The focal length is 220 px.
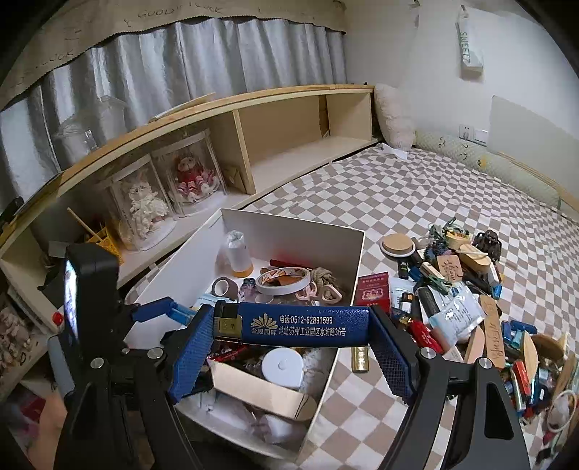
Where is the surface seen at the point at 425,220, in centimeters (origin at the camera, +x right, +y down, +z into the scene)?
(36.0, -7.7, 52.4)

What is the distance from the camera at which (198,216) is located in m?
0.572

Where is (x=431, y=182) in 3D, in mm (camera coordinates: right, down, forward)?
(502, -239, 664)

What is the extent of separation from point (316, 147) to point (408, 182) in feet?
1.468

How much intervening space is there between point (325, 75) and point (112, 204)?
115.3cm

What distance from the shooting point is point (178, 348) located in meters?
0.075

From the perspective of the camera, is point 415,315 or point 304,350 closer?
point 304,350

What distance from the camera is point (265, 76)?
746 millimetres

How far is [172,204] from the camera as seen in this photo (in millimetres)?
554

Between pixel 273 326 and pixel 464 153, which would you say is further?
pixel 464 153

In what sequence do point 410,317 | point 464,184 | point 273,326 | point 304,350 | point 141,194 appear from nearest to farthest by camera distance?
point 273,326 < point 304,350 < point 410,317 < point 141,194 < point 464,184

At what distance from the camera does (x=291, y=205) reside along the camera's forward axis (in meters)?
0.597

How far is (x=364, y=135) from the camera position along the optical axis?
3.083ft

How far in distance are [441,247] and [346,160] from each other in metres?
0.534

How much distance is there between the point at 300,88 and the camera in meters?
0.543

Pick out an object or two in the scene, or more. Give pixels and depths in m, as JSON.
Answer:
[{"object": "dark blue lighter", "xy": [293, 325], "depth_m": 0.106}, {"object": "red packet", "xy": [373, 291], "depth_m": 0.346}, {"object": "wooden shelf", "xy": [282, 127], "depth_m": 0.869}, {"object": "checked bed cover", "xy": [380, 195], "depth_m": 0.618}]

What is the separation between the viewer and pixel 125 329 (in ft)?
0.544

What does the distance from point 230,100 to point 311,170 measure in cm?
38.3
